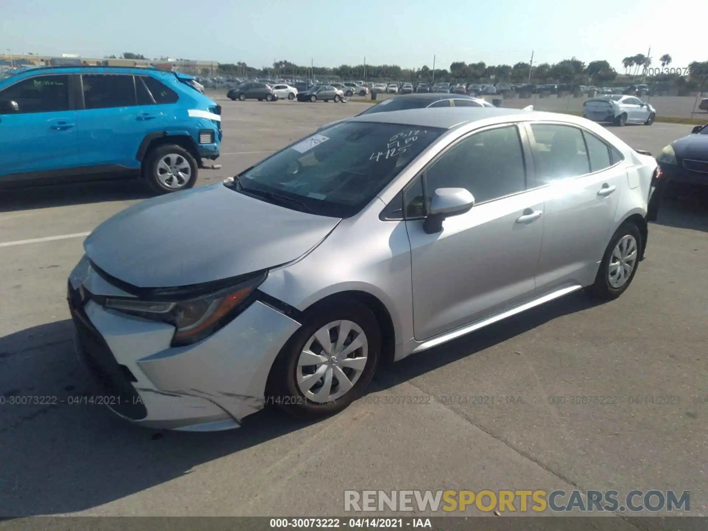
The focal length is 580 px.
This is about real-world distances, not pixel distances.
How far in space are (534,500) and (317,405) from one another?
1201mm

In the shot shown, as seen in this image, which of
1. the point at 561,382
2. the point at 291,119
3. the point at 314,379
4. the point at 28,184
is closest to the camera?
the point at 314,379

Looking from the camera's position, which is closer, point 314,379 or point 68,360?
point 314,379

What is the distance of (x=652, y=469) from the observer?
117 inches

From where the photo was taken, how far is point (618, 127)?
26.8m

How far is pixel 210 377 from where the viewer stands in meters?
2.77

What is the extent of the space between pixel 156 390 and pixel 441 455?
4.86 feet

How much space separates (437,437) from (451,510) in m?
0.53

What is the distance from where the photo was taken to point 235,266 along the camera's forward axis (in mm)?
2867

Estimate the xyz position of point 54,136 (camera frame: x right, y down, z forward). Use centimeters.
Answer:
(-390, -168, 752)

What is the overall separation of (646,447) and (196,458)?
7.90 ft

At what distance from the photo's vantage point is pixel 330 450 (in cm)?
304

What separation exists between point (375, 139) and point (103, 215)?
486 centimetres

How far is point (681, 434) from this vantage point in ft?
10.7

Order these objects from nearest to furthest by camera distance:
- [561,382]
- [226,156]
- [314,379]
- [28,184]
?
[314,379]
[561,382]
[28,184]
[226,156]

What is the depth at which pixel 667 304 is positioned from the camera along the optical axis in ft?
16.7

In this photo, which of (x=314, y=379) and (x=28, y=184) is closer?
(x=314, y=379)

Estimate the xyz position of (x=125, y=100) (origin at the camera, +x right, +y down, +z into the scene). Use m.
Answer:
(-3.20, -2.31, 8.09)

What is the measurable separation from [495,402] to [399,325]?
2.55 feet

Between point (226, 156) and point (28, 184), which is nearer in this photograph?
point (28, 184)

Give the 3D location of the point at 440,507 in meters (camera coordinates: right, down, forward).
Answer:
(0.41, 1.13, 2.70)

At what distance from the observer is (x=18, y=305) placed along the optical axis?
181 inches

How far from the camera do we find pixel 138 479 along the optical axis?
2793mm
